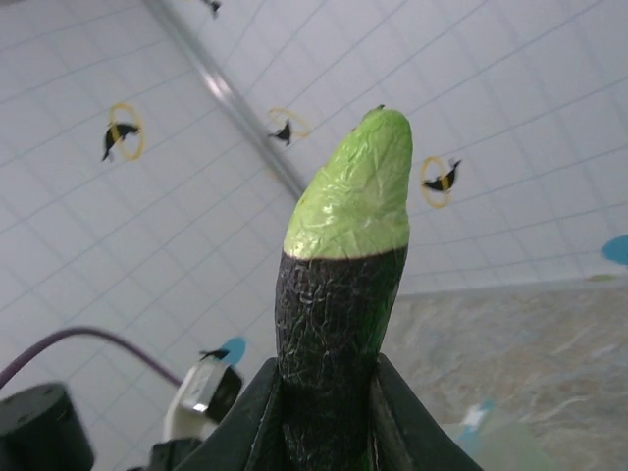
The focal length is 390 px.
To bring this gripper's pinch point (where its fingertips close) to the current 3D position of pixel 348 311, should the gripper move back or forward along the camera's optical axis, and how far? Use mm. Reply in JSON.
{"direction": "back", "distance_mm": 20}

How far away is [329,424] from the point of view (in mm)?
79

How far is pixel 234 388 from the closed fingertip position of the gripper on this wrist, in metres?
0.24

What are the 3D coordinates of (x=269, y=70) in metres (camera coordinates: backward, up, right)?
(-0.780, 0.338, -0.099)

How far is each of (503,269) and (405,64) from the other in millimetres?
418

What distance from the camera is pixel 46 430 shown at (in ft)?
0.77

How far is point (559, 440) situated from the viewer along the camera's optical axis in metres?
0.44

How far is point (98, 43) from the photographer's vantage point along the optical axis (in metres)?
0.75

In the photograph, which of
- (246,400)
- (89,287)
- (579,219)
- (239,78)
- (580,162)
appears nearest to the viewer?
(246,400)

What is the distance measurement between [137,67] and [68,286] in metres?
0.46

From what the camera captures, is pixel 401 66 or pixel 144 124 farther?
pixel 144 124

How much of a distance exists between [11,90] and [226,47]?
0.40 meters

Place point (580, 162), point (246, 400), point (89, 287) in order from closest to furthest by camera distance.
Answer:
point (246, 400) < point (580, 162) < point (89, 287)

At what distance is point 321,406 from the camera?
0.08m

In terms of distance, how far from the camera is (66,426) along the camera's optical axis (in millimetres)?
246

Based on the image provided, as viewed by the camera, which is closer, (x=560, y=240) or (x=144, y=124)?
(x=560, y=240)

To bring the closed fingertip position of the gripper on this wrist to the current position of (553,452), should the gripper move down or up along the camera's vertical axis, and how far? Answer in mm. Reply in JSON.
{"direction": "down", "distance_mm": 212}

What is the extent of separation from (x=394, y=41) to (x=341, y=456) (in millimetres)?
625

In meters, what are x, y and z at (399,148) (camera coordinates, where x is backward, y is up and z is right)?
(-0.076, 0.017, 0.016)

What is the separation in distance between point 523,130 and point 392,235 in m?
0.57

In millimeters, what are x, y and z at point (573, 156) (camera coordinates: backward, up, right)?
(-531, 111, 358)

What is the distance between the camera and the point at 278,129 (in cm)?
87.4

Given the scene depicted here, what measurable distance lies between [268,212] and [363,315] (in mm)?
837

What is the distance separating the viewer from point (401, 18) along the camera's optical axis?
1.840ft

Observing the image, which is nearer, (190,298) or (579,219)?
(579,219)

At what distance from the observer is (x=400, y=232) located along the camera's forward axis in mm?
77

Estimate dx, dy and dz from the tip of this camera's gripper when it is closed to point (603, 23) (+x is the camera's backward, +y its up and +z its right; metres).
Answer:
(-0.333, 0.274, 0.320)
